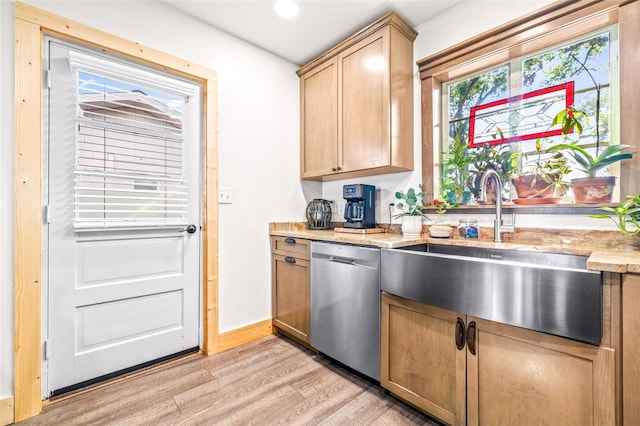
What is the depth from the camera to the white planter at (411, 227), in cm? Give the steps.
Opposite edges: (401, 225), (422, 225)
Actual size parallel to the image plane: about 15.5 cm
Apparent size = 422 - 401 = 21 px
Focal length: about 290 px
Distance = focal length * actual size / apparent size = 290 * 15.5 / 21 = 214.0 cm
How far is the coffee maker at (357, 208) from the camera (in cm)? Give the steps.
Opposite edges: (359, 183), (359, 228)
Actual size parallel to the image plane: about 37.1 cm
Apparent size = 228 - 183 = 45 px
Distance = focal length * actual size / apparent size = 290 * 37.1 / 45 = 239.1 cm
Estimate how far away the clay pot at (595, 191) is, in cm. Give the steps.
Opposite edges: (571, 185), (615, 184)
Actual size parallel to the image plane: about 23.0 cm
Apparent size = sqrt((615 - 571)^2 + (185 - 184)^2) = 44 px
Distance = focal length * actual size / apparent size = 290 * 23.0 / 44 = 151.6 cm
